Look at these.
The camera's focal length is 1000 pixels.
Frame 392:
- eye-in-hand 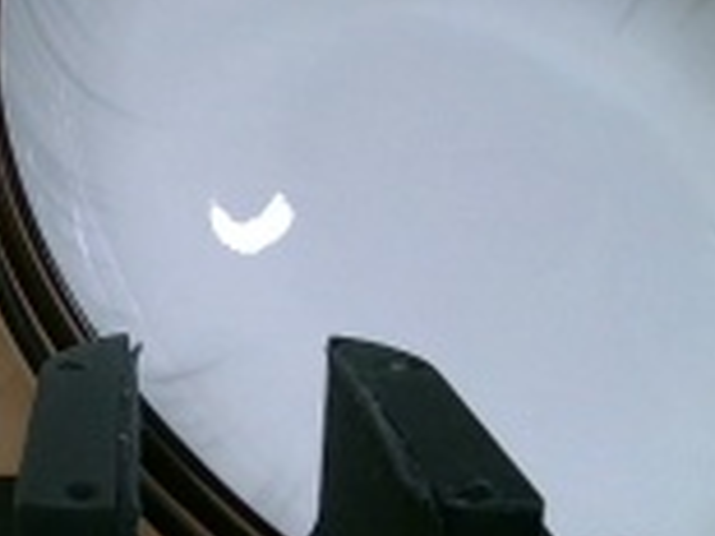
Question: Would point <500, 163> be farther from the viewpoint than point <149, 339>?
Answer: Yep.

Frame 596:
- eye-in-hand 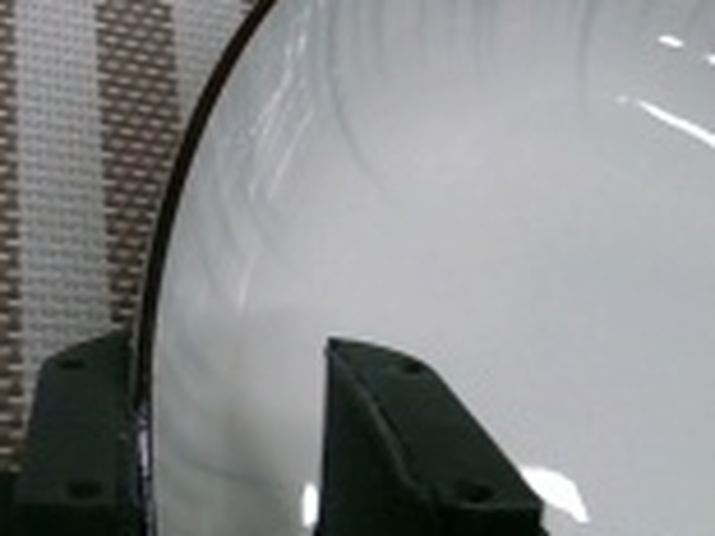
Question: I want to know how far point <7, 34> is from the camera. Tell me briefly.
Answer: Point <7, 34> sits about 5.0 inches away.

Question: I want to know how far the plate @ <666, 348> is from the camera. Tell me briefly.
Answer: It's about 6.4 inches away.

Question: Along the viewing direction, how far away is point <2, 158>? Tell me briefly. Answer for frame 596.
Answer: 4.7 inches or so.

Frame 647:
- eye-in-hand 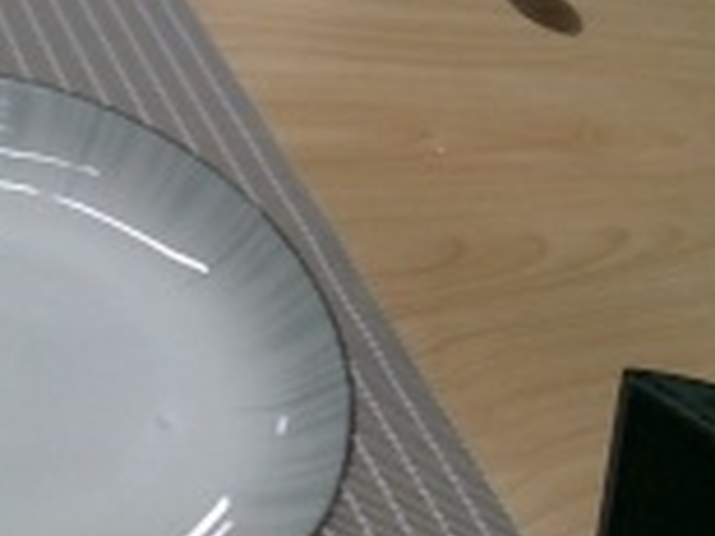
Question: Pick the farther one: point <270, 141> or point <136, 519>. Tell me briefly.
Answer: Point <270, 141>, by depth.

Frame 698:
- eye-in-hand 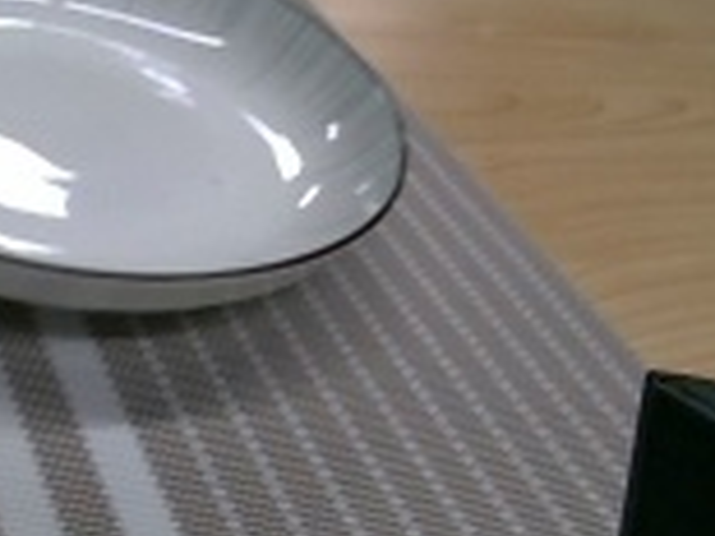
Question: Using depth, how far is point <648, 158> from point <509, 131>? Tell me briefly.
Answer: I'd say 2.2 inches.

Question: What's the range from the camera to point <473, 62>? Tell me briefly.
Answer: It's roughly 16.5 inches from the lens.

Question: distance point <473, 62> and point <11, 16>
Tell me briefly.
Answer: Just about 7.4 inches.

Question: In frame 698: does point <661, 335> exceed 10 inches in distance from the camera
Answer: Yep.

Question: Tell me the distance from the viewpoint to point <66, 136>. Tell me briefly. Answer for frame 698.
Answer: Around 10.8 inches.

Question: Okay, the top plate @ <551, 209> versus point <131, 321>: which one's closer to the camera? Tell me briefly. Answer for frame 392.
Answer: Point <131, 321>, it seems.

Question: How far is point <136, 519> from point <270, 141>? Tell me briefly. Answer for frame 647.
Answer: Looks like 7.2 inches.

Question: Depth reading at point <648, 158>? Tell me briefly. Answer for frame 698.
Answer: Maybe 15.9 inches.

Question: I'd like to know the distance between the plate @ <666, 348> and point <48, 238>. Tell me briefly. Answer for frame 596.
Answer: Just about 3.7 inches.

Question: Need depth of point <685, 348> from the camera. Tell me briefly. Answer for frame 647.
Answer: Roughly 16.3 inches.

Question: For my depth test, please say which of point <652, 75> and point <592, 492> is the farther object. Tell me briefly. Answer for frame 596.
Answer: It's point <652, 75>.

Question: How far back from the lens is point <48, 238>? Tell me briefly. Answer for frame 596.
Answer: The depth is 4.7 inches.

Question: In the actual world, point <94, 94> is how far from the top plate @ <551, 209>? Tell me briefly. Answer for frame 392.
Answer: It's about 3.7 inches.

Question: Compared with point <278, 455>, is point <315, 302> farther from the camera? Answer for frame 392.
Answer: Yep.

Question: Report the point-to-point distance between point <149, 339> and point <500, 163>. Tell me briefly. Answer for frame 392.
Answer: Roughly 3.8 inches in a straight line.

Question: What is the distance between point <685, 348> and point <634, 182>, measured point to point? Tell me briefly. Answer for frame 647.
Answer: 4.0 inches

